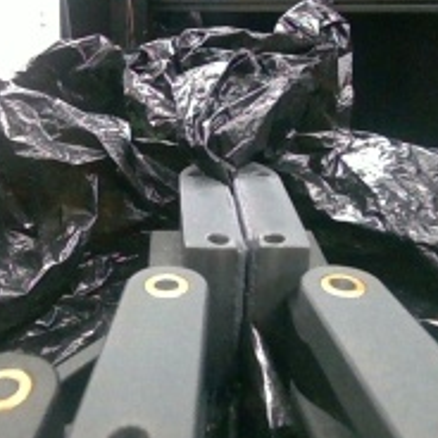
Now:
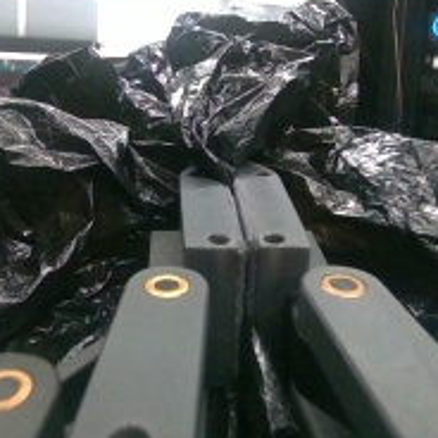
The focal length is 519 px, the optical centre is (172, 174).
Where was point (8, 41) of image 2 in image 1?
out of view
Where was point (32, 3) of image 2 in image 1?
out of view
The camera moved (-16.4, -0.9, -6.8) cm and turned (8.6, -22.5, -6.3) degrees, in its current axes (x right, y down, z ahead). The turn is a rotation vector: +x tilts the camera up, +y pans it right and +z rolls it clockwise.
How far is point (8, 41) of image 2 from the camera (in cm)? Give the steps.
In image 1: out of view, so can't triangulate
Depth ≈ 176.3 cm
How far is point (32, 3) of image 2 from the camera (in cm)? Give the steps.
In image 1: out of view, so can't triangulate
Depth ≈ 211.9 cm
